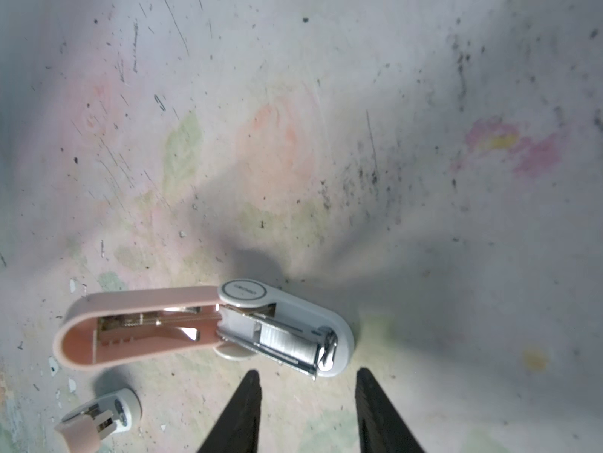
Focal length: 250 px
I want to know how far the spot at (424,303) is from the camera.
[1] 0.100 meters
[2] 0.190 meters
1
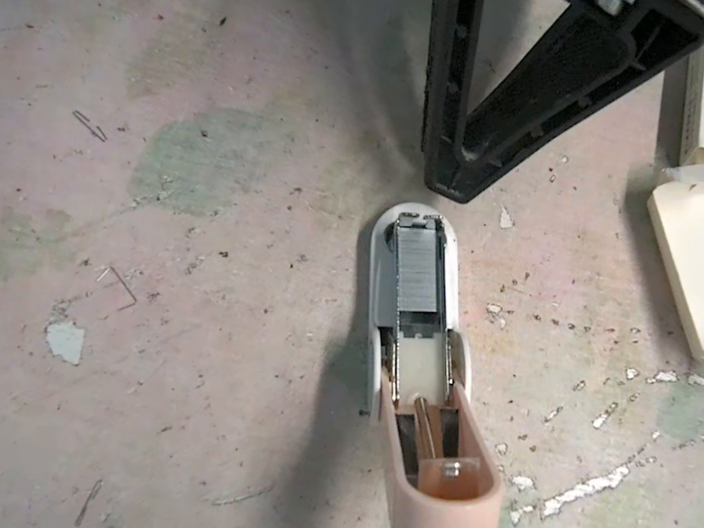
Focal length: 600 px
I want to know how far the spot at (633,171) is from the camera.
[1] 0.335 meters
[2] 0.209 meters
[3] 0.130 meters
2
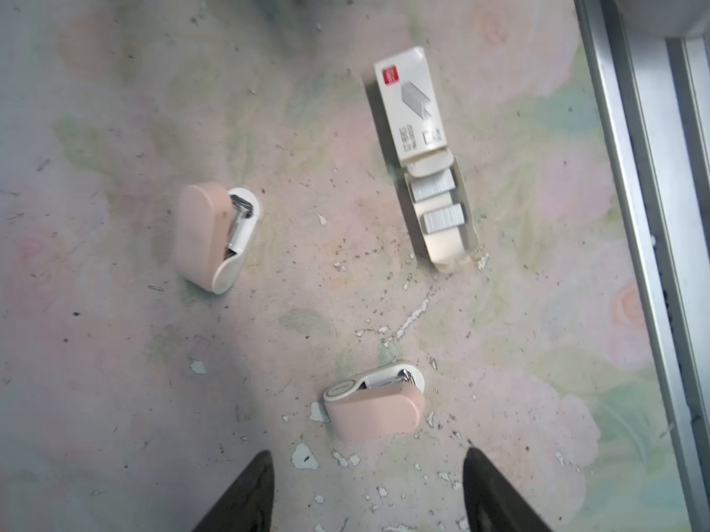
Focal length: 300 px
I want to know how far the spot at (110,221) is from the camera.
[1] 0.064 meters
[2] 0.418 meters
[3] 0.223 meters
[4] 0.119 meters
3
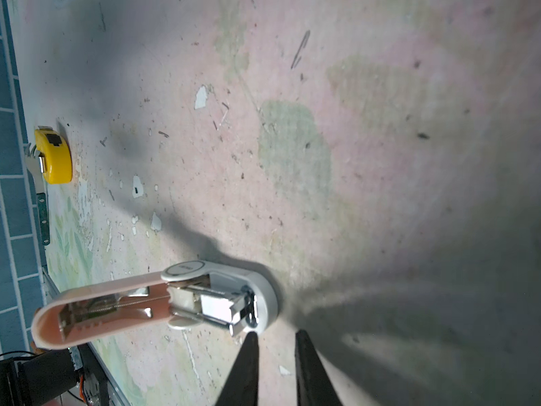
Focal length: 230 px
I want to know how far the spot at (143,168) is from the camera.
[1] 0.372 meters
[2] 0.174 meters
2
